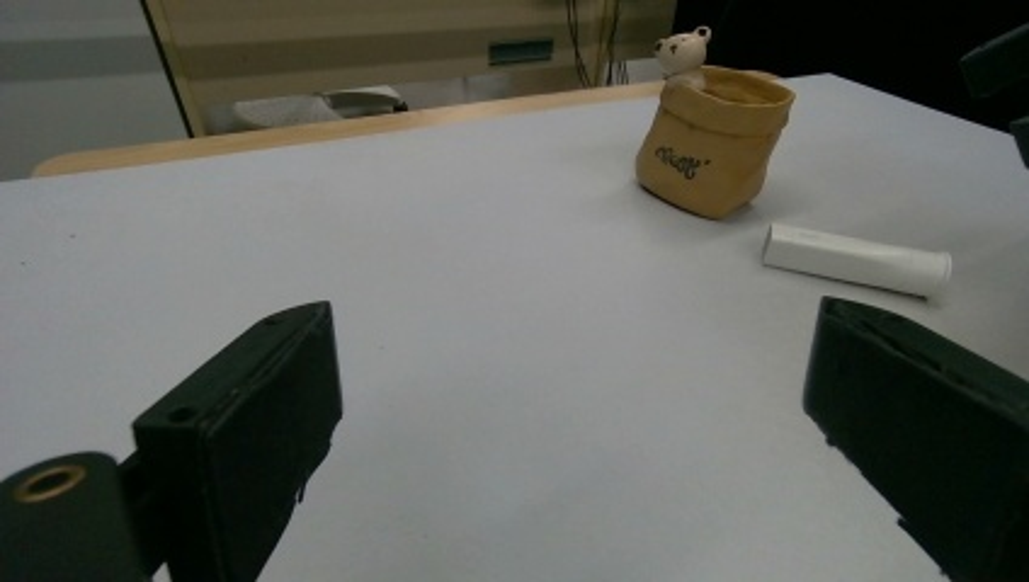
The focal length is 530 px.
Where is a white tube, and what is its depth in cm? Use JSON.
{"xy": [860, 260], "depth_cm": 28.3}
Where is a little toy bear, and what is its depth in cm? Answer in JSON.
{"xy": [680, 52], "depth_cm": 30.9}
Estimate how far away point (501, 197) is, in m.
0.354
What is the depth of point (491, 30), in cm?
146.4
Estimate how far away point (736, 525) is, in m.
0.179
